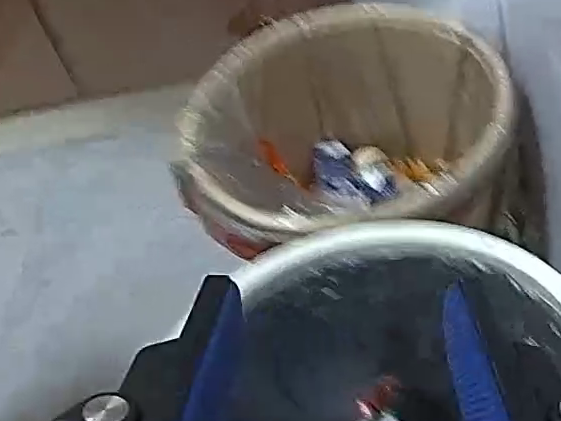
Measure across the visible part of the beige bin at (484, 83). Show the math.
True span: about 27.9 cm
Opposite edges: (176, 146), (517, 103)
Span in pixels = sqrt((517 - 176)^2 + (146 - 103)^2) = 344 px
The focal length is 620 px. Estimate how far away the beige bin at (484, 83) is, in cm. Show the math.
Depth = focal length * true span / span in pixels = 620 * 27.9 / 344 = 50.3 cm
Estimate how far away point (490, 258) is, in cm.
34.5
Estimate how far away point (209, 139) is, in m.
0.513
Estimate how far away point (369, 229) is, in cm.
38.4
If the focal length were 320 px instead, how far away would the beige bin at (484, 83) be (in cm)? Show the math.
Depth = focal length * true span / span in pixels = 320 * 27.9 / 344 = 26.0 cm
